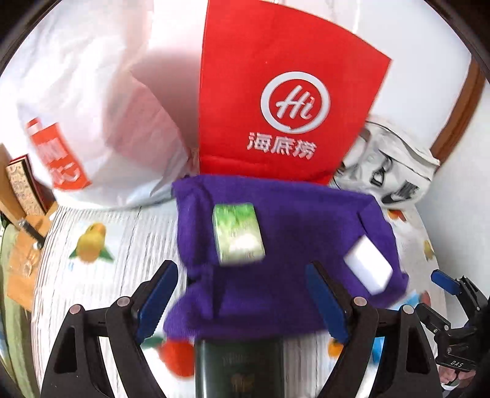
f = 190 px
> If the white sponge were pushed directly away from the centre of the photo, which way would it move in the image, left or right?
Right
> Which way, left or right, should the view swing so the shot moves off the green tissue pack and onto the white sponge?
Right
